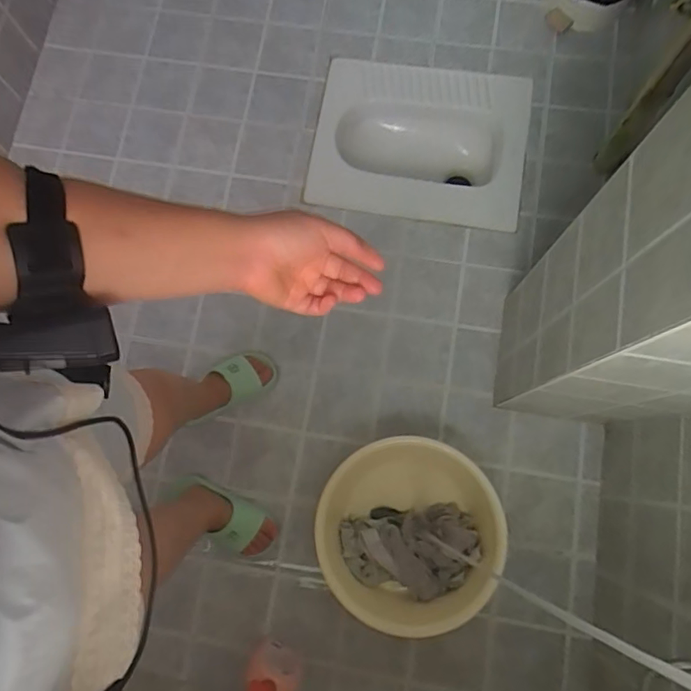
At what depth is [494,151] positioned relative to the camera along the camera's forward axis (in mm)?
1347

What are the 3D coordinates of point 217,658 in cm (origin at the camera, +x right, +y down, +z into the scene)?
(-25.6, 62.8, 103.6)

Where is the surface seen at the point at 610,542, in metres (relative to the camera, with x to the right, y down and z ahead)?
(0.511, 0.381, 1.008)

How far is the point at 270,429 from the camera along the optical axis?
1141 millimetres

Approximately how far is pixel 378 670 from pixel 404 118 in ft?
4.150

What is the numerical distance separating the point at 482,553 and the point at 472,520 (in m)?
0.076

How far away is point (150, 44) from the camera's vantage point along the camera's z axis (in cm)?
132.1

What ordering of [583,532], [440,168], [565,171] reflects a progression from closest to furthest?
1. [583,532]
2. [565,171]
3. [440,168]

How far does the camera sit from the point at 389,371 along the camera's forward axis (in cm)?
118.1

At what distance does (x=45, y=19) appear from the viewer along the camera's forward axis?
118.4 cm

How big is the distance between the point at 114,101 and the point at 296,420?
894mm

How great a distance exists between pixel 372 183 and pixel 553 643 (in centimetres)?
103.3

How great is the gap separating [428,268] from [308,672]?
0.876 metres

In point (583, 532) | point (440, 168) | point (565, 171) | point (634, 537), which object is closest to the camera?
point (634, 537)

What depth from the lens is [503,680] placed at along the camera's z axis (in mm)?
1005

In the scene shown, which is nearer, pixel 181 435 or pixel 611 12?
pixel 181 435

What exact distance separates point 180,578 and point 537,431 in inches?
31.78

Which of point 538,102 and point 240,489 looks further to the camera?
point 538,102

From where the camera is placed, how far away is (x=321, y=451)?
43.99 inches

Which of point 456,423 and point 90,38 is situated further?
point 90,38

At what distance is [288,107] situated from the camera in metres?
1.285

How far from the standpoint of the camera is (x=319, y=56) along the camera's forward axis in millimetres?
1303

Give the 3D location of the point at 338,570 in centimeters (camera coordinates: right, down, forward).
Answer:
(-1.4, 44.4, 102.3)
